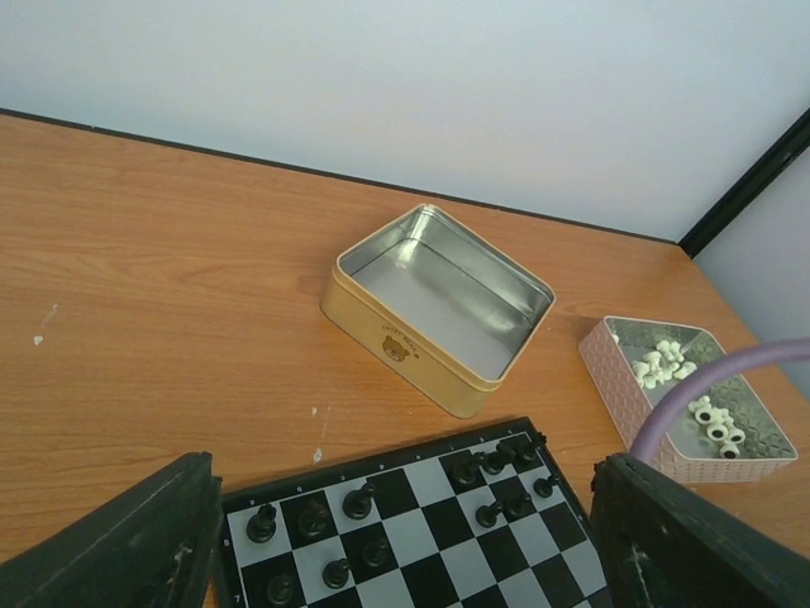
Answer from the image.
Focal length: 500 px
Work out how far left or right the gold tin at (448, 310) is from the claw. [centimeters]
Looks like 4 cm right.
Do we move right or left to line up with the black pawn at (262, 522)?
Easy: left.
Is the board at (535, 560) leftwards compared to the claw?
No
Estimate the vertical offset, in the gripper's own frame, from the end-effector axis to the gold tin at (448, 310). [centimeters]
Move the gripper 16 cm down.
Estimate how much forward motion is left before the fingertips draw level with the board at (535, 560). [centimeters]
17 cm in the pointing direction.
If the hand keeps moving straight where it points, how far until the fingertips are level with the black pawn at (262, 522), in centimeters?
About 14 cm along the axis.
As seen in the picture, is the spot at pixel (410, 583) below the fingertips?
Yes.
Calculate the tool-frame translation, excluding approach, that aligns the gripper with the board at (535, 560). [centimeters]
Shift 9 cm right and 24 cm down.
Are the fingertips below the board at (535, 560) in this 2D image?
No.
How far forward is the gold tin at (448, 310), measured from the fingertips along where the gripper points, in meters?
0.41 m forward.
